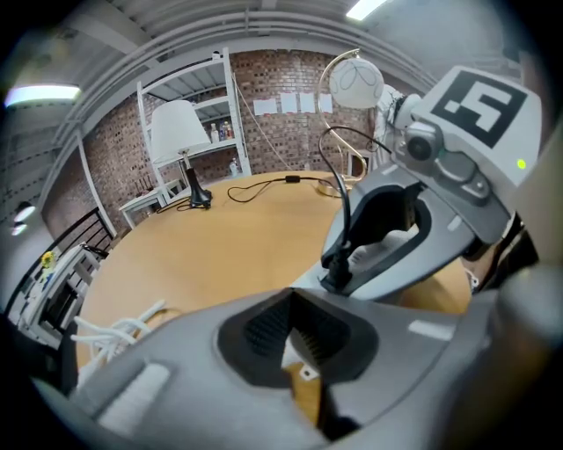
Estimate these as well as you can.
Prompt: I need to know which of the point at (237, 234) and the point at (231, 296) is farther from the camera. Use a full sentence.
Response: Looking at the point at (237, 234) and the point at (231, 296), the one further back is the point at (237, 234).

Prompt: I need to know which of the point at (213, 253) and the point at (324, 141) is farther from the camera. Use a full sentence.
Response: Looking at the point at (213, 253) and the point at (324, 141), the one further back is the point at (324, 141).

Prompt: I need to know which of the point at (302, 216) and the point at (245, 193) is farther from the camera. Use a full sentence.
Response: Looking at the point at (302, 216) and the point at (245, 193), the one further back is the point at (245, 193).

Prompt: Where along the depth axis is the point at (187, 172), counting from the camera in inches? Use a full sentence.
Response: From where the picture was taken, the point at (187, 172) is about 14.8 inches away.

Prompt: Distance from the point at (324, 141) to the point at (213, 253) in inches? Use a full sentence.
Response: The actual distance between the point at (213, 253) and the point at (324, 141) is close to 81.5 inches.

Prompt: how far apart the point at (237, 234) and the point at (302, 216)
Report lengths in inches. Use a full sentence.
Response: In the real scene, the point at (237, 234) and the point at (302, 216) are separated by 5.1 inches, point to point.

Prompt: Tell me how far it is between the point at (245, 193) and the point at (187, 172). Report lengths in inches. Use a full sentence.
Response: The 3D distance between the point at (245, 193) and the point at (187, 172) comes to 8.7 inches.

